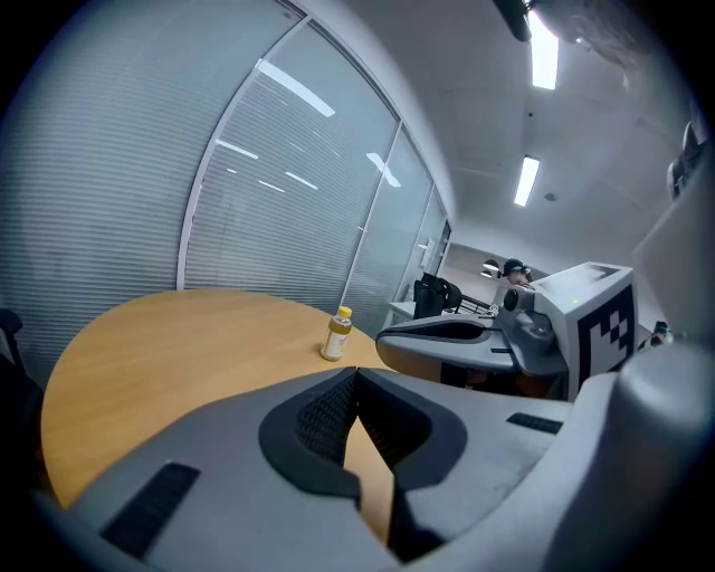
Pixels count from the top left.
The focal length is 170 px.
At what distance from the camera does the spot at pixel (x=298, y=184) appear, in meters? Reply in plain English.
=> From the lens, the spot at pixel (x=298, y=184) is about 0.80 m away.
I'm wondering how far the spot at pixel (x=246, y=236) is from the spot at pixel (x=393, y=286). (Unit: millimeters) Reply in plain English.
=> The spot at pixel (x=393, y=286) and the spot at pixel (x=246, y=236) are 1747 mm apart.
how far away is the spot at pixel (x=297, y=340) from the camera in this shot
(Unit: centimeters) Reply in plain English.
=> In camera coordinates, the spot at pixel (x=297, y=340) has a depth of 54 cm.
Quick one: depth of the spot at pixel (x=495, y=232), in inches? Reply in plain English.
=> The spot at pixel (x=495, y=232) appears at a camera distance of 120 in.
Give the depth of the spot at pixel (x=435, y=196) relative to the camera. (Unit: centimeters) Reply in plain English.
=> The camera sees the spot at pixel (x=435, y=196) at a depth of 219 cm.
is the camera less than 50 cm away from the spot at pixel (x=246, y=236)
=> no
